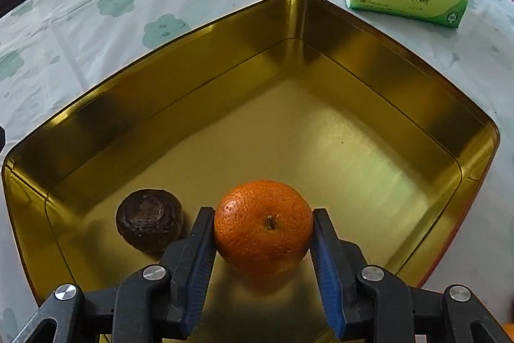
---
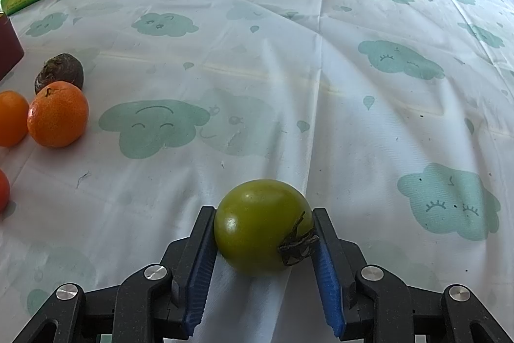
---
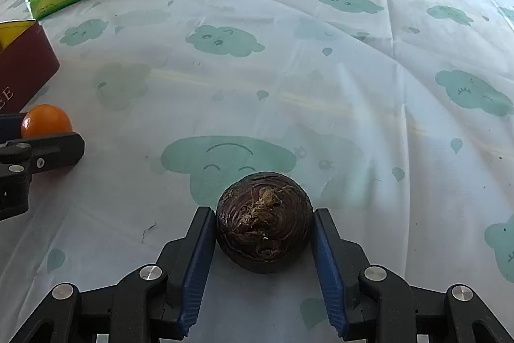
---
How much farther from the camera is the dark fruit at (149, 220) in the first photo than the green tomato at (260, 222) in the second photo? 1.5 in
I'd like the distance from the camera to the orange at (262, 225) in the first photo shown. about 3.9 in
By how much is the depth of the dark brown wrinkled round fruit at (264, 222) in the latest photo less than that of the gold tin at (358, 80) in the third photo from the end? 4.4 in
